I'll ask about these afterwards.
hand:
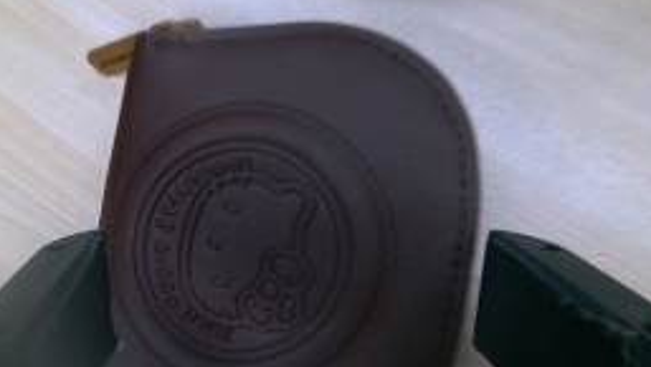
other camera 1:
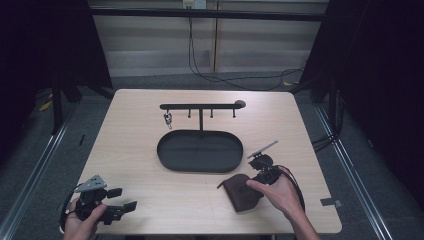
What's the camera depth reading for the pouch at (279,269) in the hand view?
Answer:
Close to 11.6cm.
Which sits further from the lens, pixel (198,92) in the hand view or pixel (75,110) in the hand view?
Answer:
Pixel (75,110) in the hand view, by depth.
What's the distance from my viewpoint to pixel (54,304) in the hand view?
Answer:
7.2cm.
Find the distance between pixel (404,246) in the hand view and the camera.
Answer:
I'd say 11.3cm.
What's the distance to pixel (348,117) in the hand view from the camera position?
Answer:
Roughly 11.8cm from the viewpoint.
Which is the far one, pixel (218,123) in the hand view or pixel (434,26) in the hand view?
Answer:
That's pixel (434,26) in the hand view.
